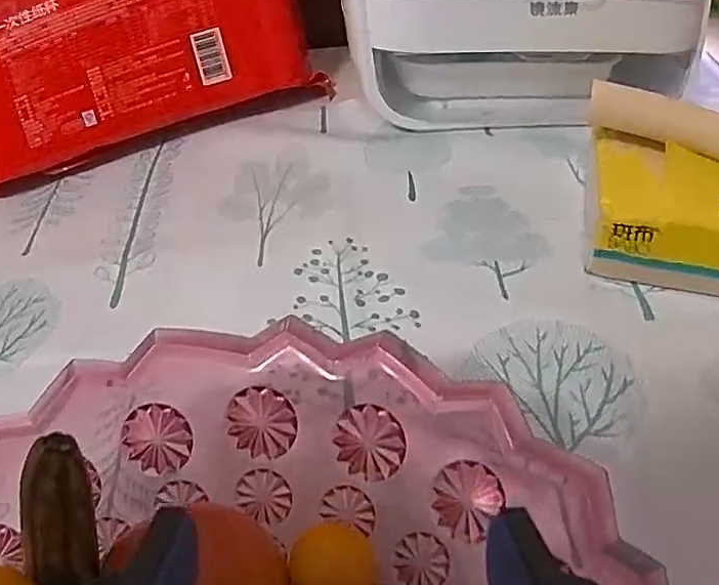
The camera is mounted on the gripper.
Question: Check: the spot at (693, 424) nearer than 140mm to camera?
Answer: Nope.

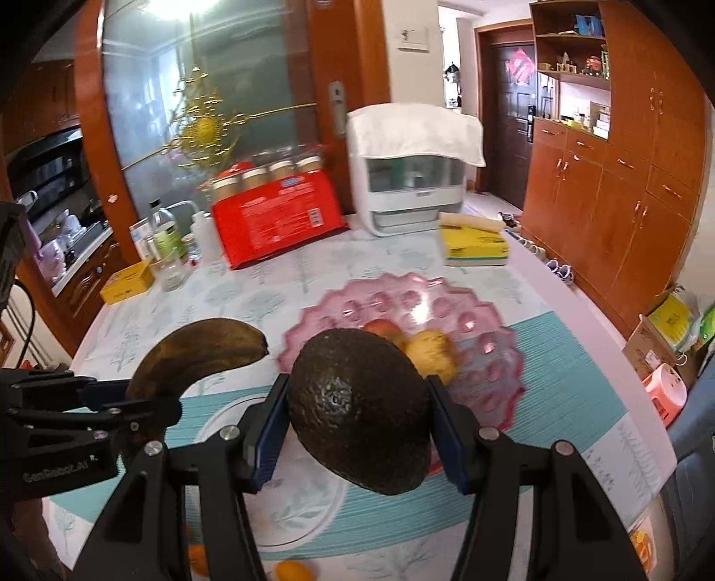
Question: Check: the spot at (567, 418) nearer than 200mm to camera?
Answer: Nope.

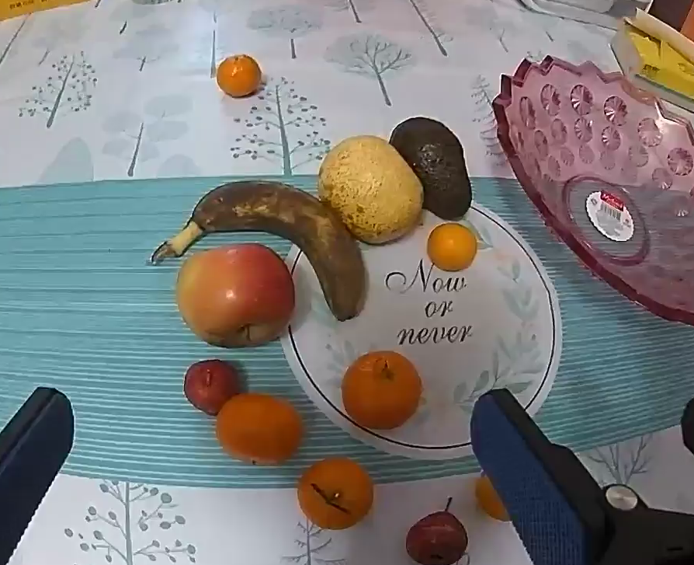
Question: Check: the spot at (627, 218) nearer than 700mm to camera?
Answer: Yep.

